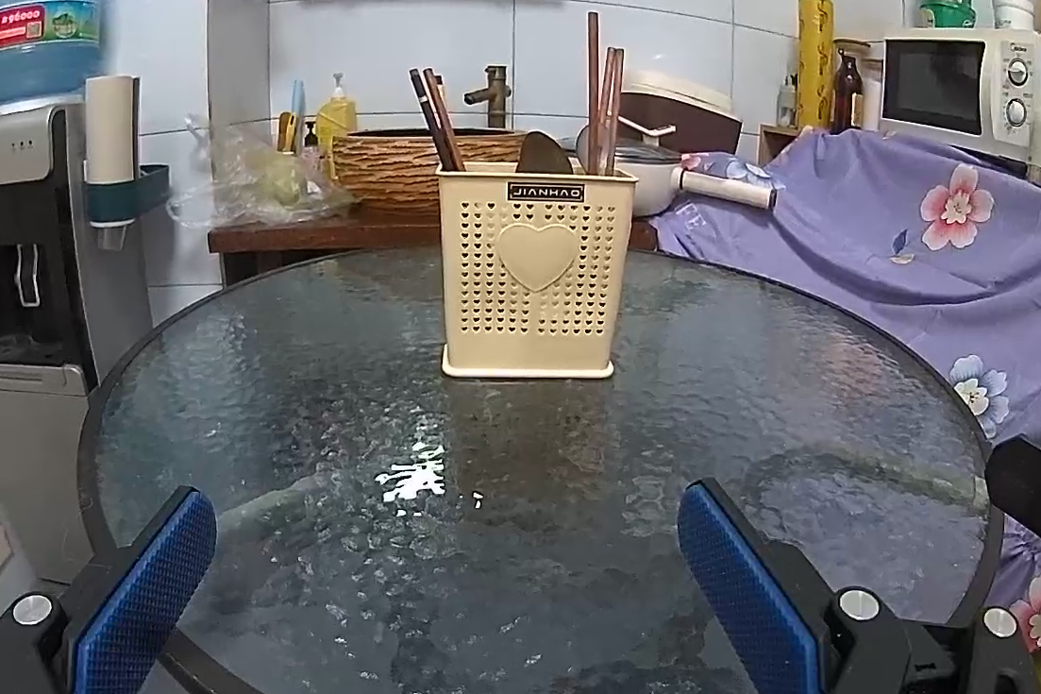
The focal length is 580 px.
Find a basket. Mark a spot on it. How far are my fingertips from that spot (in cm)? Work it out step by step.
Where the fingertips would meet: at (447, 471), depth ≈ 13.1 cm
Basket: at (535, 249), depth ≈ 40.1 cm
Forward = object depth - fingertip depth = 40.1 - 13.1 = 27.0 cm
Right of the fingertips ≈ 6.1 cm
Down from the fingertips ≈ -8.4 cm
Total distance = √(forward² + right² + down²) = √(27.0² + 6.1² + (-8.4)²) = 28.9 cm
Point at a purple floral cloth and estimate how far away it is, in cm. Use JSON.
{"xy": [845, 236], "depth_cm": 83.8}
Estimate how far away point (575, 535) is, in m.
0.280
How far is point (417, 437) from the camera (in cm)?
36.9
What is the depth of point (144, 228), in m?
1.001
